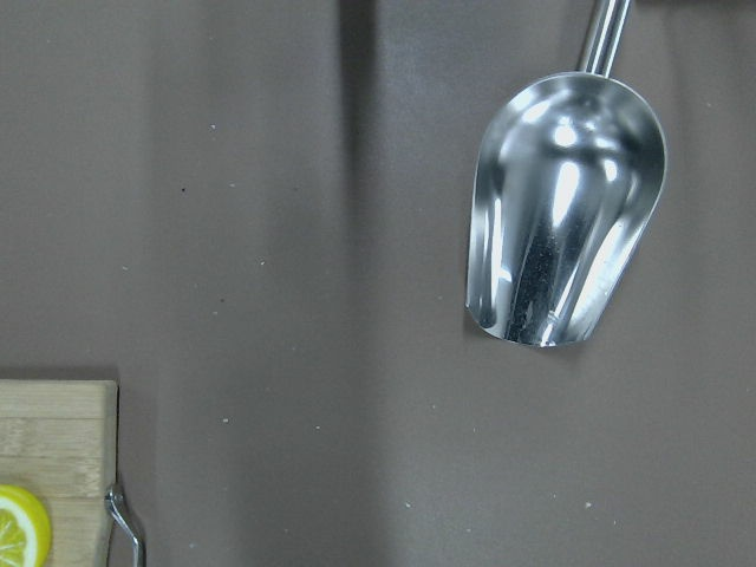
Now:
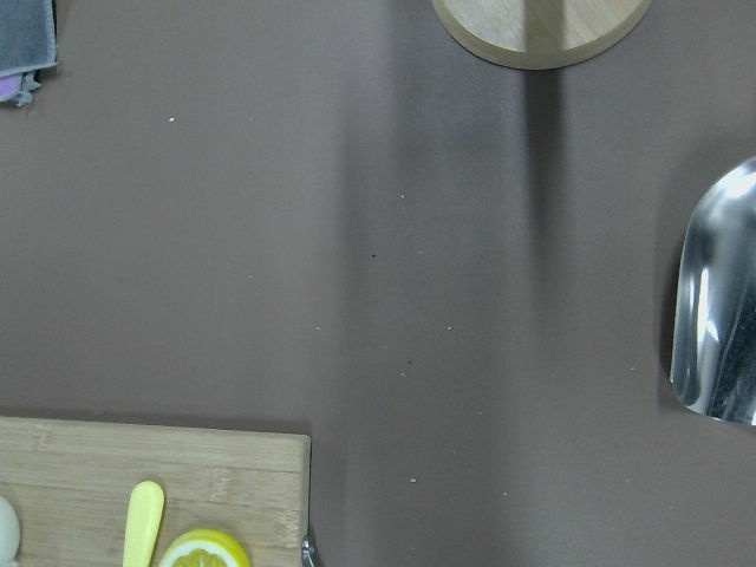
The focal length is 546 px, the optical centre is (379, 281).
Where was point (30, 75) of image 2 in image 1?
out of view
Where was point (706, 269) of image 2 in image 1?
[499, 199]
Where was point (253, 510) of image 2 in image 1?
[51, 461]
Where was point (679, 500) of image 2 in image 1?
[482, 423]
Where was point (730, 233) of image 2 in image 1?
[523, 161]
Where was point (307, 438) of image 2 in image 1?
[112, 383]
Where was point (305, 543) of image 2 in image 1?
[109, 492]
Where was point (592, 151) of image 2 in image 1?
[405, 81]
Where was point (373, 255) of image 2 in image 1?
[183, 189]
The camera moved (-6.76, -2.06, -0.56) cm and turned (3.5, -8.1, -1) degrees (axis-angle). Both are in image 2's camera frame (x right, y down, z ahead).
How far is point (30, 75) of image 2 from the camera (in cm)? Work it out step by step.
In image 1: out of view, so can't triangulate
Depth by eye ≈ 42.0 cm
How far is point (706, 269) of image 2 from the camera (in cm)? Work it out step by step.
In image 1: (499, 199)
Lens distortion: small
With the camera's turn undone = (499, 199) rotated by (-3.5, 8.1, 1) degrees = (583, 233)
Shift in x = 583 - 706 = -123 px
Pixels from centre = 583 - 379 = 204 px
Depth = (focal length · move right - pixels from centre · move ahead) / shift = (546 · (-6.76) - 204 · (-0.56)) / (-123) = (-3690.96 - (-114.24)) / (-123) = -3576.72 / (-123) = 29.1 cm
